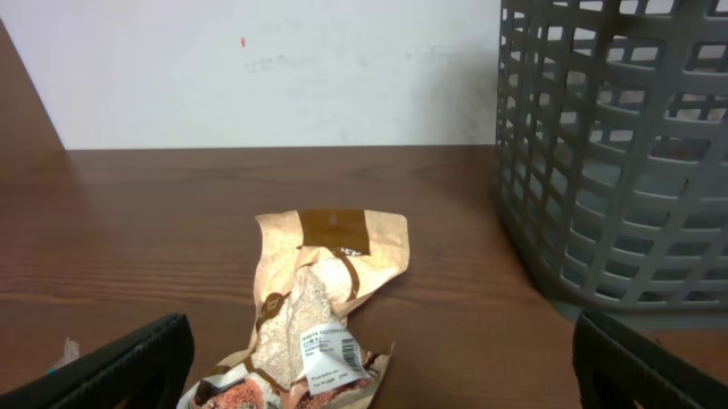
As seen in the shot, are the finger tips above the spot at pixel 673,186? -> no
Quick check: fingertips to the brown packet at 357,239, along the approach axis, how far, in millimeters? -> 216
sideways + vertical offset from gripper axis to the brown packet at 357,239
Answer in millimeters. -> left 8; down 103
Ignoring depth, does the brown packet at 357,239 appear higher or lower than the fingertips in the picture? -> higher
